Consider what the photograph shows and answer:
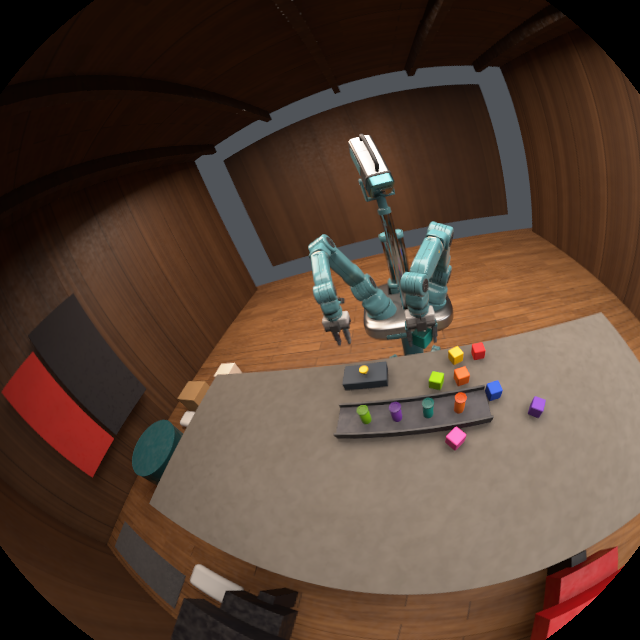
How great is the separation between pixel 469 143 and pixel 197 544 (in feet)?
24.122

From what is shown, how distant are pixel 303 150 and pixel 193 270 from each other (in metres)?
3.469

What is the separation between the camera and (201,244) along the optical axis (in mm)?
3684

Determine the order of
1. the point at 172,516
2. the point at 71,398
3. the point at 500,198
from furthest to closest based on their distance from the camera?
the point at 500,198 > the point at 71,398 > the point at 172,516

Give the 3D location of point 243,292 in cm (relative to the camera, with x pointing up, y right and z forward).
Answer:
(56.7, -157.6, 466.7)

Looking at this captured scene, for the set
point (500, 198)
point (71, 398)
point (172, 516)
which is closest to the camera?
point (172, 516)

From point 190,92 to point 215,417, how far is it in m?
2.732

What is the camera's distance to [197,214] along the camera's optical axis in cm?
361.7

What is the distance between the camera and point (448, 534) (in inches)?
16.21

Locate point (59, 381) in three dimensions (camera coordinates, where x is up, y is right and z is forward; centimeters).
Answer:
(-63.2, -267.7, 128.3)

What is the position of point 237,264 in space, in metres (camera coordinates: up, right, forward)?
(1.151, -1.711, 4.600)

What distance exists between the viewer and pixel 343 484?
0.687m

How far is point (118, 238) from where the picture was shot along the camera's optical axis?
216.9 cm

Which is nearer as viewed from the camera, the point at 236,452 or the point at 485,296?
the point at 236,452

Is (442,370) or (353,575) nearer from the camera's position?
(353,575)

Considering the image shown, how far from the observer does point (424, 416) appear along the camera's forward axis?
0.760 meters

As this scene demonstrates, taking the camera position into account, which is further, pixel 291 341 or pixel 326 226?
pixel 326 226

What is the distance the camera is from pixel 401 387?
0.943 meters

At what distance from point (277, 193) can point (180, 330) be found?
3825mm

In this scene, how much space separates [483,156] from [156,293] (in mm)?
6712

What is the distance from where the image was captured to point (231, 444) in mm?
987

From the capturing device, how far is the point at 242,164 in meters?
4.607

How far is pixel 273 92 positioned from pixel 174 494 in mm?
4168
